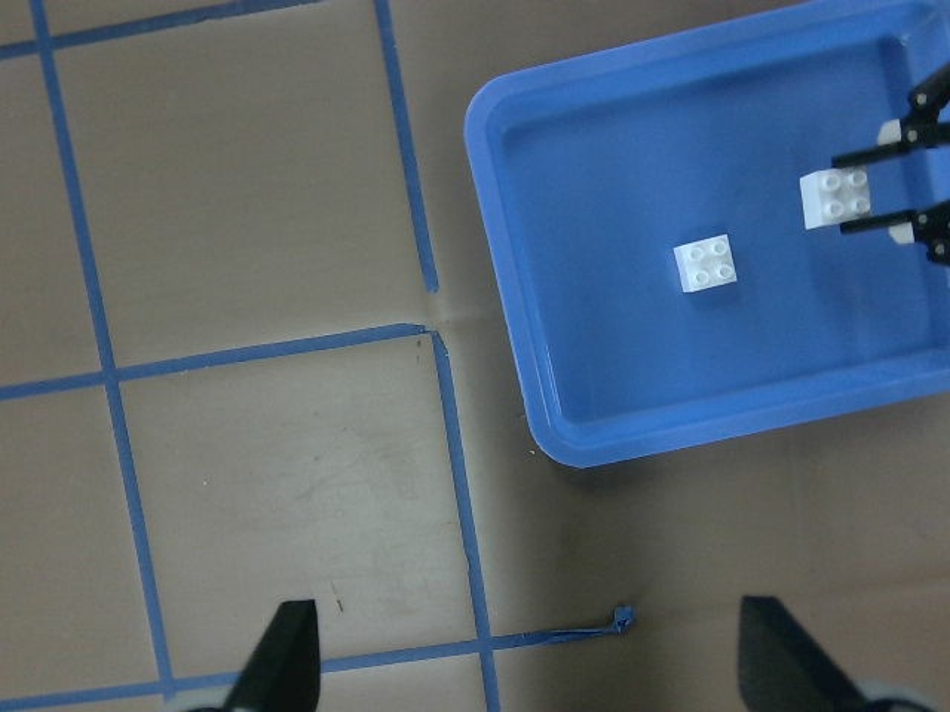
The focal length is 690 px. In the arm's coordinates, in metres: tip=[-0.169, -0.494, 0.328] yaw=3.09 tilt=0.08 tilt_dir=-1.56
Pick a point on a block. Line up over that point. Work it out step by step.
Block: pixel (704, 263)
Going straight down, the gripper lands at: (502, 423)
Gap right in the image ~ 0.137 m
Gap up in the image ~ 0.109 m
Image right, in the arm's axes = (cos(yaw), sin(yaw)) = (cos(3.09), sin(3.09)) = (-0.999, 0.052)
Image up, in the arm's axes = (-sin(yaw), cos(yaw)) = (-0.052, -0.999)
Move = gap right * image right + gap up * image up = 0.137 * (-0.999, 0.052) + 0.109 * (-0.052, -0.999) = (-0.143, -0.102) m
New position = tip + move = (-0.169, -0.494) + (-0.143, -0.102) = (-0.312, -0.596) m
Length of the move = sqrt((-0.143)**2 + (-0.102)**2) = 0.176 m
Lined up already (within 0.02 m)? 0.176 >= 0.02, so no
